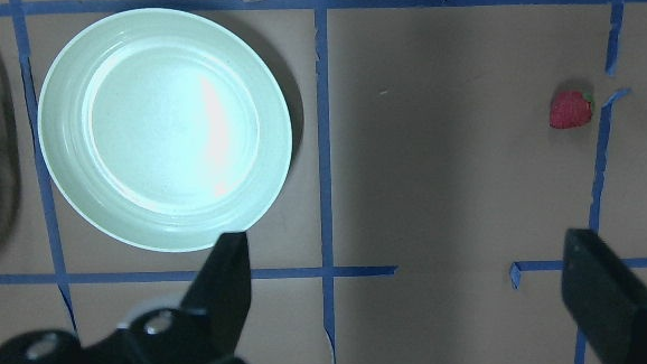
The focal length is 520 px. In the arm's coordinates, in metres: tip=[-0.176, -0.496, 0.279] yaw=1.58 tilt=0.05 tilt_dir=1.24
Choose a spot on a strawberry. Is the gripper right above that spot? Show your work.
Strawberry: at (570, 106)
Where the gripper would land: (373, 89)
Error right in the image ≈ 0.156 m
Error up in the image ≈ -0.013 m
Image right, in the arm's axes = (cos(yaw), sin(yaw)) = (cos(1.58), sin(1.58)) = (-0.009, 1.000)
Image up, in the arm's axes = (-sin(yaw), cos(yaw)) = (-1.000, -0.009)
Move = error right × image right + error up × image up = 0.156 × (-0.009, 1.000) + (-0.013) × (-1.000, -0.009) = (0.012, 0.156) m
Goal = tip + move = (-0.176, -0.496) + (0.012, 0.156) = (-0.164, -0.340) m
Length of the move = √(0.012² + 0.156²) = 0.156 m
Lined up (within 0.02 m)? 0.156 ≥ 0.02, so no
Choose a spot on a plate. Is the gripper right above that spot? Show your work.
Plate: at (163, 128)
Where the gripper would land: (373, 89)
Error right in the image ≈ -0.175 m
Error up in the image ≈ -0.028 m
Image right, in the arm's axes = (cos(yaw), sin(yaw)) = (cos(1.58), sin(1.58)) = (-0.009, 1.000)
Image up, in the arm's axes = (-sin(yaw), cos(yaw)) = (-1.000, -0.009)
Move = error right × image right + error up × image up = -0.175 × (-0.009, 1.000) + (-0.028) × (-1.000, -0.009) = (0.030, -0.175) m
Goal = tip + move = (-0.176, -0.496) + (0.030, -0.175) = (-0.146, -0.671) m
Length of the move = √(0.030² + (-0.175)²) = 0.178 m
Lined up (within 0.02 m)? 0.178 ≥ 0.02, so no
